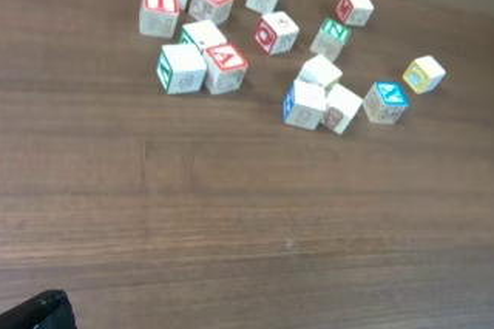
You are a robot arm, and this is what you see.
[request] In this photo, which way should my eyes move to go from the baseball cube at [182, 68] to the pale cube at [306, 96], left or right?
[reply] right
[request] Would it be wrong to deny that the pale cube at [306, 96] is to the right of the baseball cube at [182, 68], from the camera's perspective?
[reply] yes
